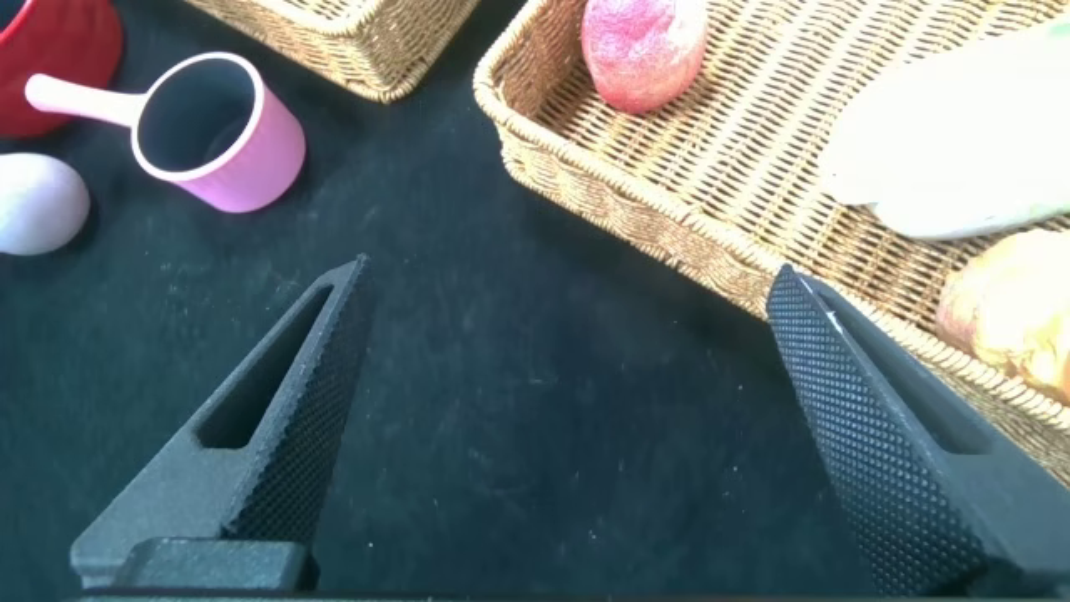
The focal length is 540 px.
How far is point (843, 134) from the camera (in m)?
0.244
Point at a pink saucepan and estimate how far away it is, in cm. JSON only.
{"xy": [218, 136], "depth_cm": 38.2}
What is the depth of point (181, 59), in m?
0.410
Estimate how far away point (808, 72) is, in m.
0.312
